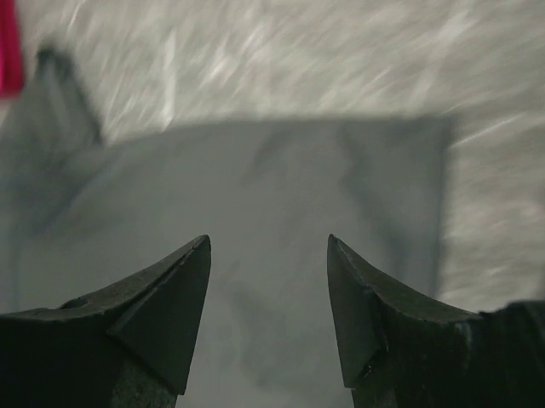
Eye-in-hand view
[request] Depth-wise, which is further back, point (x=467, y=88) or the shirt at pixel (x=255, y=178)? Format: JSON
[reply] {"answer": "shirt at pixel (x=255, y=178)"}
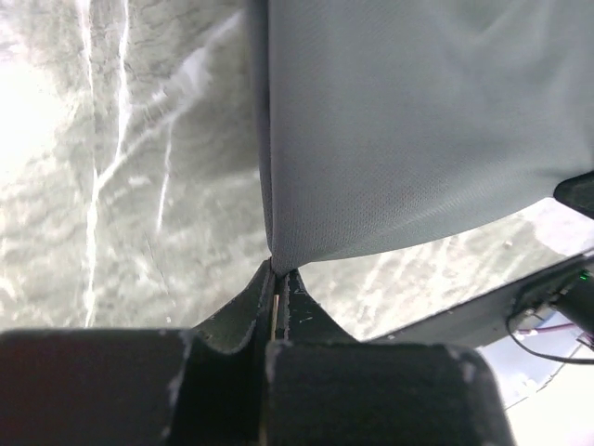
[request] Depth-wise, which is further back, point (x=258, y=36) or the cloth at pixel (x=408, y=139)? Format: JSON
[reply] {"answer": "cloth at pixel (x=408, y=139)"}
